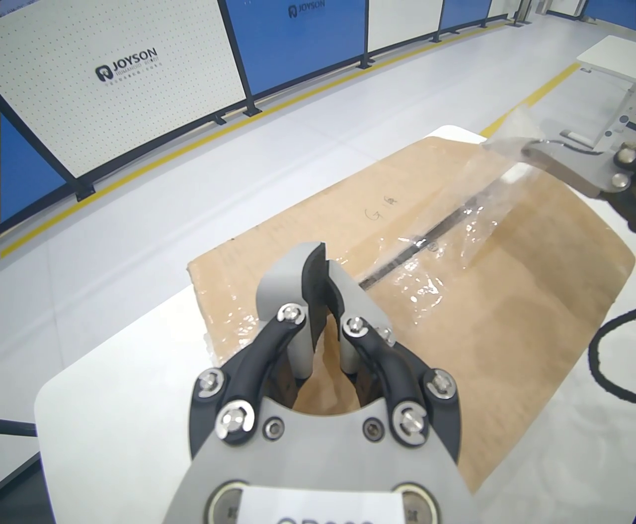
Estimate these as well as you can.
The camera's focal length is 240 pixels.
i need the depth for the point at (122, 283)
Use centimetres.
115.7cm
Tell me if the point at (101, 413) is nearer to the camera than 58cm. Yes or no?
yes
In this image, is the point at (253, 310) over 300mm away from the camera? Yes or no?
no
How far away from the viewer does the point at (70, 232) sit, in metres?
1.413m
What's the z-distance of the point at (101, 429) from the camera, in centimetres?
27.6cm
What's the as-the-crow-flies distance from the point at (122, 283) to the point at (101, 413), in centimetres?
114.0cm
